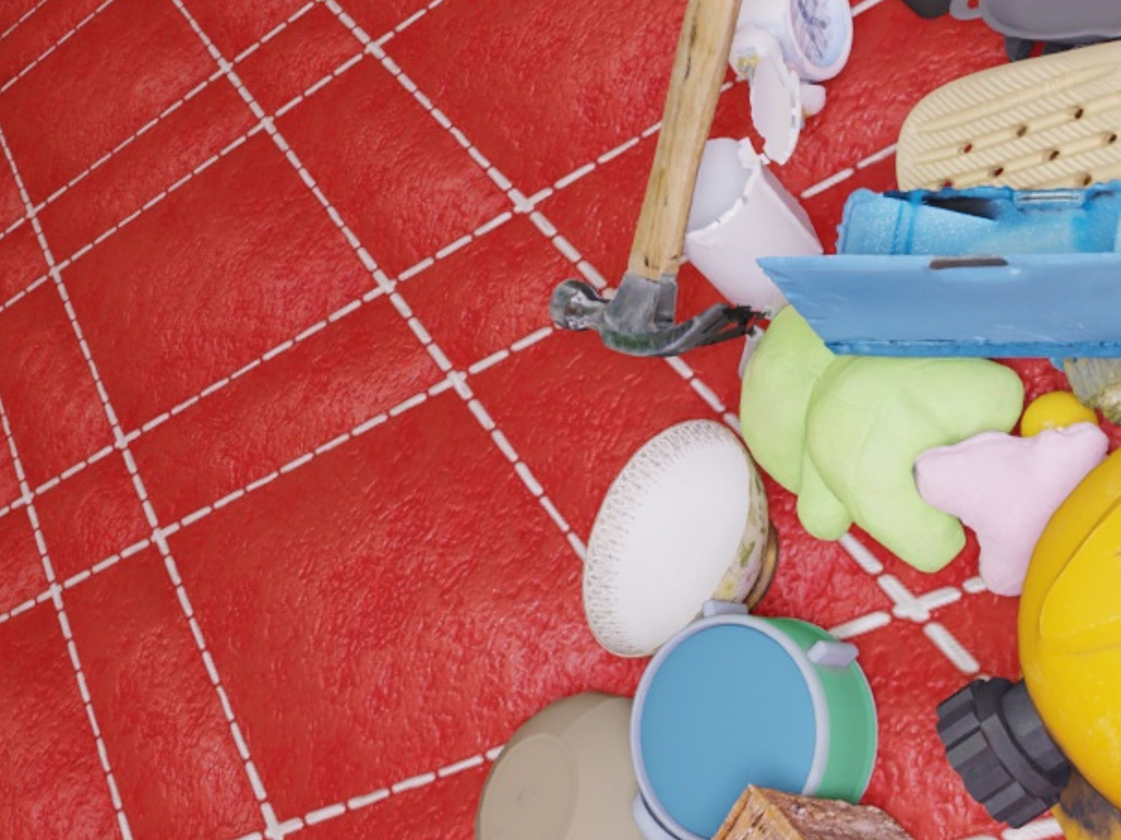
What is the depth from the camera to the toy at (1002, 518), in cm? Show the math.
Opposite edges: (915, 462), (1101, 462)
Physical size parallel to the image plane ≈ 9.3 cm
Size in the image = 1101 - 915 = 186 px
Focal length ≈ 1690 px
Distance = focal length * physical size / size in the image = 1690 * 9.3 / 186 = 84.5 cm
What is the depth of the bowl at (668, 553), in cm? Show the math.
Opposite edges: (671, 426), (670, 640)
Physical size parallel to the image plane ≈ 12.6 cm
Size in the image = sqrt((671 - 670)^2 + (640 - 426)^2) = 214 px
Distance = focal length * physical size / size in the image = 1690 * 12.6 / 214 = 99.5 cm
